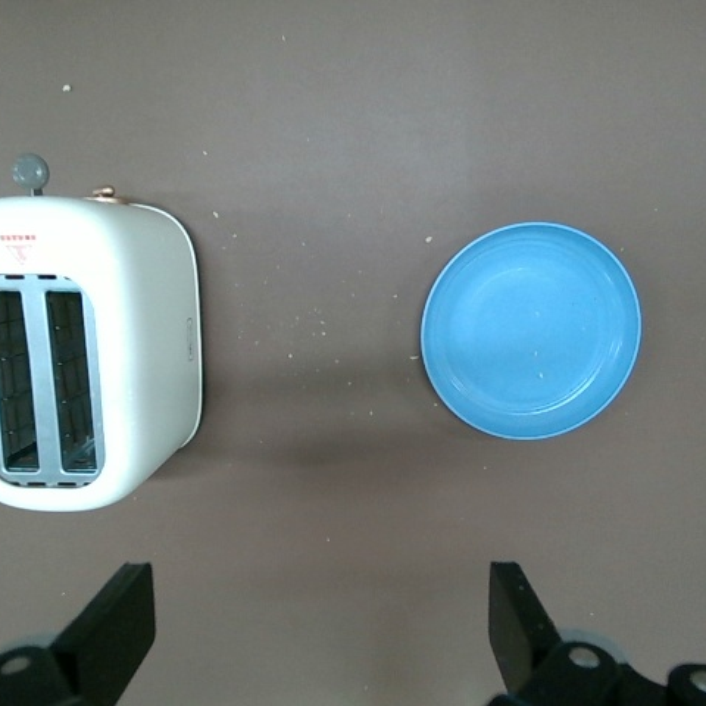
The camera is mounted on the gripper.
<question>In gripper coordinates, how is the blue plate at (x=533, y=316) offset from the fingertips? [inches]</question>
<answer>Should be 6.7 in to the right, 2.7 in up and 14.7 in forward.</answer>
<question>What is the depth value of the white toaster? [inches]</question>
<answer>Somewhere near 16.1 in.</answer>
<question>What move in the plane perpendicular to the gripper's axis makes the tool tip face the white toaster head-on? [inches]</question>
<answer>Go 7.8 in to the left and 3.0 in up.</answer>
